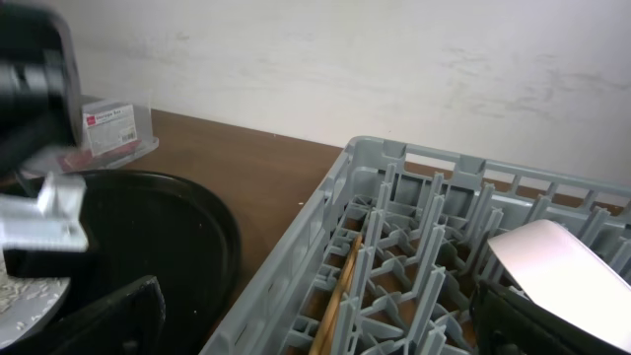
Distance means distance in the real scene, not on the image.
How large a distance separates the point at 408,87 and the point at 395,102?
0.034 m

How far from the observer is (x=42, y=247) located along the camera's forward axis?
192mm

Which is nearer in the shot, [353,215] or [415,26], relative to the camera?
[353,215]

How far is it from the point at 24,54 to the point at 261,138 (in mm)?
526

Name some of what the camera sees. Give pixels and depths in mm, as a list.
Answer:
- chopsticks [340,287]: 294 mm

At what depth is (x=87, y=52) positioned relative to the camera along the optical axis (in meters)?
0.770

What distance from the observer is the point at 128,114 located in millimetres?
504

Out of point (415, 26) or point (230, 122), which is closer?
point (415, 26)

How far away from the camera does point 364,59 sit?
0.567m

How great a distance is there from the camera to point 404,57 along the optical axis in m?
0.544

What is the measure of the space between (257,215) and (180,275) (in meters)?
0.131

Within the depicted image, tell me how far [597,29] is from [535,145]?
17.9 cm

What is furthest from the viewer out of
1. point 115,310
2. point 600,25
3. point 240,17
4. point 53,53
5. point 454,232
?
point 240,17

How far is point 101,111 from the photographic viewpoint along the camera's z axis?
456 mm

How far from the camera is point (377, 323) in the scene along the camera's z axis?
0.267m

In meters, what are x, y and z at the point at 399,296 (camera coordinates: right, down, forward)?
(0.081, 0.111, 0.296)

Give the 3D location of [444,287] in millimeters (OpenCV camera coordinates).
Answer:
(131, 111, 318)

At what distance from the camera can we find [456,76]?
530 millimetres
